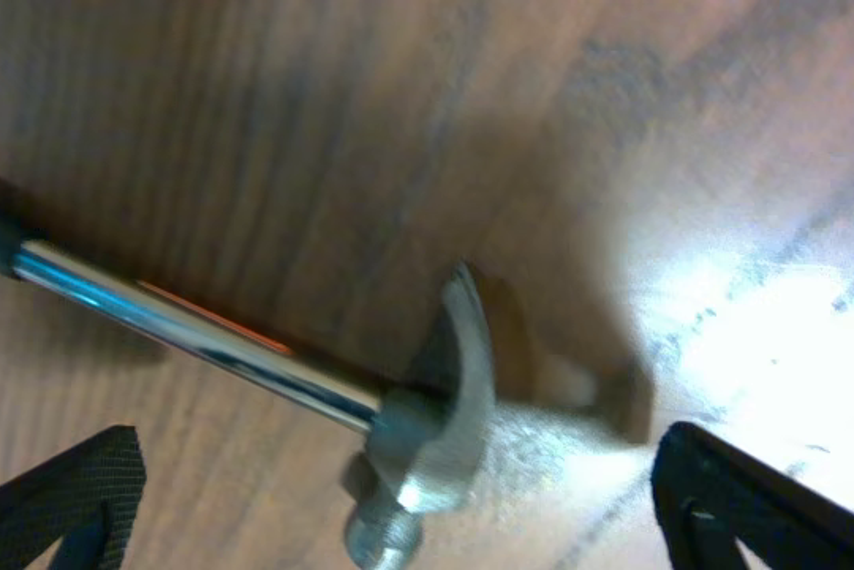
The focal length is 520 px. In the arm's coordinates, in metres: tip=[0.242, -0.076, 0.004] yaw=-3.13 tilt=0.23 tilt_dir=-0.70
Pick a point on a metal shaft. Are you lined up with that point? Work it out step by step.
Metal shaft: at (337, 393)
Where the gripper would land: (372, 459)
Error right in the image ≈ -0.009 m
Error up in the image ≈ 0.010 m
Image right, in the arm's axes = (cos(yaw), sin(yaw)) = (cos(-3.13), sin(-3.13)) = (-1.000, -0.012)
Image up, in the arm's axes = (-sin(yaw), cos(yaw)) = (0.012, -1.000)
Move = error right × image right + error up × image up = -0.009 × (-1.000, -0.012) + 0.010 × (0.012, -1.000) = (0.009, -0.010) m
Target = tip + move = (0.242, -0.076) + (0.009, -0.010) = (0.251, -0.086) m
Distance to move = √(0.009² + (-0.010)²) = 0.013 m
Lined up (within 0.02 m)? 0.013 < 0.02, so yes
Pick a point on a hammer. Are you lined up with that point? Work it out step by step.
Hammer: at (423, 417)
Where the gripper would land: (372, 459)
Error right in the image ≈ 0.009 m
Error up in the image ≈ 0.008 m
Image right, in the arm's axes = (cos(yaw), sin(yaw)) = (cos(-3.13), sin(-3.13)) = (-1.000, -0.012)
Image up, in the arm's axes = (-sin(yaw), cos(yaw)) = (0.012, -1.000)
Move = error right × image right + error up × image up = 0.009 × (-1.000, -0.012) + 0.008 × (0.012, -1.000) = (-0.009, -0.008) m
Target = tip + move = (0.242, -0.076) + (-0.009, -0.008) = (0.233, -0.084) m
Distance to move = √((-0.009)² + (-0.008)²) = 0.012 m
Lined up (within 0.02 m)? 0.012 < 0.02, so yes
